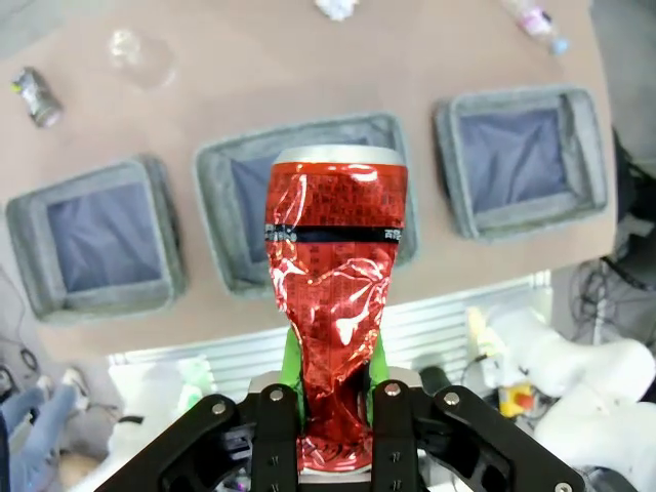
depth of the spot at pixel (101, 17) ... 0.459 m.
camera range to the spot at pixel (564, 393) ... 0.520 m.
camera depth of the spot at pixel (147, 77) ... 0.497 m.
